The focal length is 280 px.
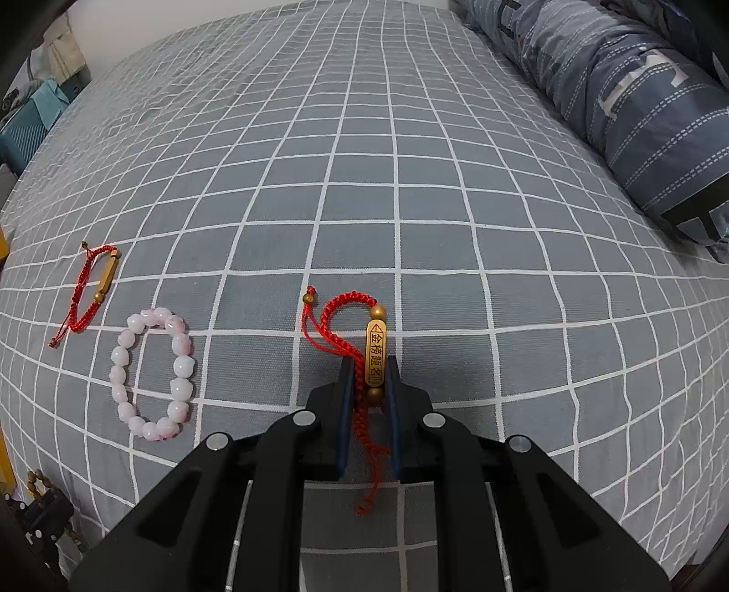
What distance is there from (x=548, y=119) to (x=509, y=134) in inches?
5.82

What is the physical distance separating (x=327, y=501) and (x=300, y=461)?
6.4 cm

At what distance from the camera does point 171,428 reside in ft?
0.33

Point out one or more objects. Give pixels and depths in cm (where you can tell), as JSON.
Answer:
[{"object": "rolled blue patterned quilt", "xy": [615, 91]}, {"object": "gold bar", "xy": [376, 353], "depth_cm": 11.4}]

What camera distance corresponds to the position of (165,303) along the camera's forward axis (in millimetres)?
135

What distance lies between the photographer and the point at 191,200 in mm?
175

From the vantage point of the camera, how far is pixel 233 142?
214mm

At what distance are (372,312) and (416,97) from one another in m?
0.28

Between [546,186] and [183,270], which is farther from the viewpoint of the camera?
[546,186]

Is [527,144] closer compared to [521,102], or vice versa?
[527,144]

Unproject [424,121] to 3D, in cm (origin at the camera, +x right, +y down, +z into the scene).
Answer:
(5.3, -17.5, 23.8)

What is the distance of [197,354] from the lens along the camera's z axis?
0.408ft

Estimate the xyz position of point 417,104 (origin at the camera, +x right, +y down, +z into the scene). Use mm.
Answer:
(51, -215, 258)

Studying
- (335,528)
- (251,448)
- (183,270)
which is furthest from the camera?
(183,270)

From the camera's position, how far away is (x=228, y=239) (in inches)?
6.24

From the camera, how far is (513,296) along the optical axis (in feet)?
0.48

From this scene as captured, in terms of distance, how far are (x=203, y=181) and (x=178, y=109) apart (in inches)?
9.42

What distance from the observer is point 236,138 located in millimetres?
218
